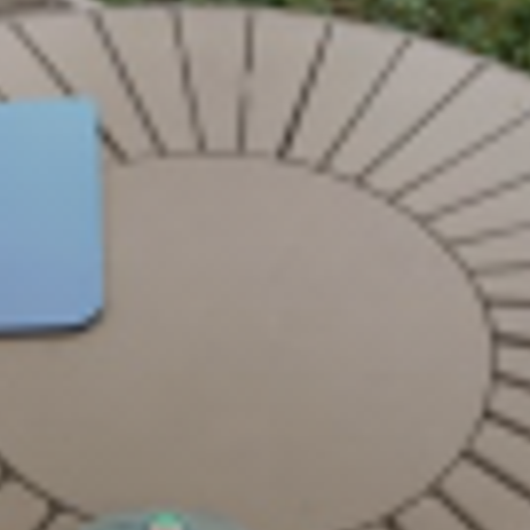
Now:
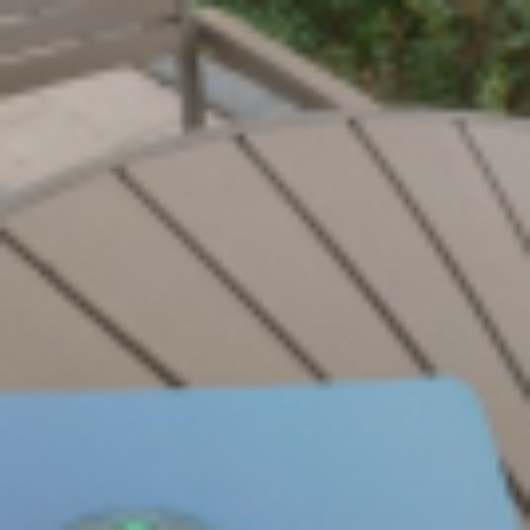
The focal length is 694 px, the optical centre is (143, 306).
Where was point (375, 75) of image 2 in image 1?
hidden
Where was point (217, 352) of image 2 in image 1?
out of view
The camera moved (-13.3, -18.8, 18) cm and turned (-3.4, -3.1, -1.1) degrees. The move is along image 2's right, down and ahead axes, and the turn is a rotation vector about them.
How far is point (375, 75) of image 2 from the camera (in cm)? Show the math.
Same point in image 1: hidden, so can't triangulate
Estimated depth ≈ 179.1 cm
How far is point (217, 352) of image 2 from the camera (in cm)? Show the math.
Same point in image 1: out of view, so can't triangulate
Estimated depth ≈ 27.2 cm
